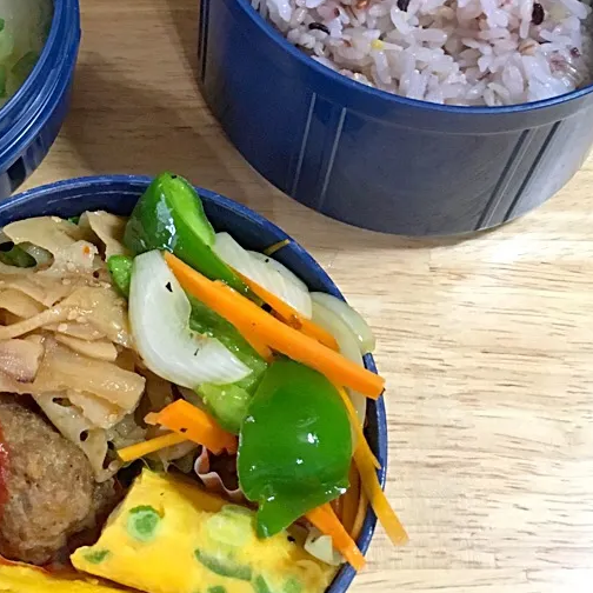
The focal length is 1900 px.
Depth to the green bell pepper piece at pixel <293, 445>, please.
38.9 centimeters.
Depth to pixel <477, 144>, please.
42.4 centimeters.
Depth to the onion slice at pixel <304, 302>, please.
42.3 centimeters.
